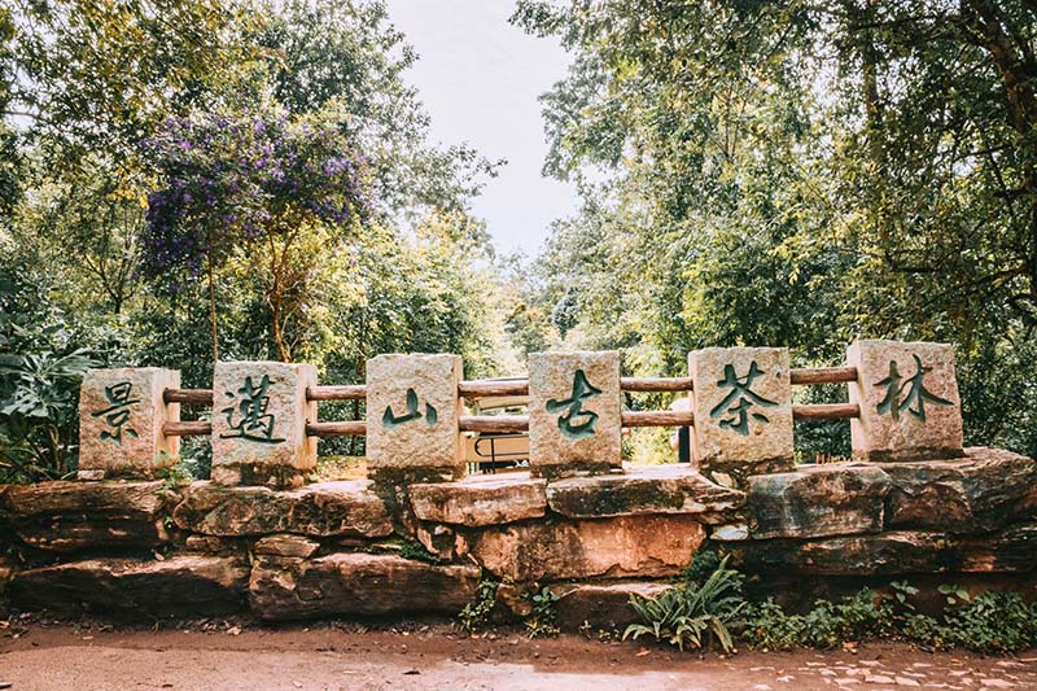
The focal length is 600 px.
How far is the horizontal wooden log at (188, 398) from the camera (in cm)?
466.2
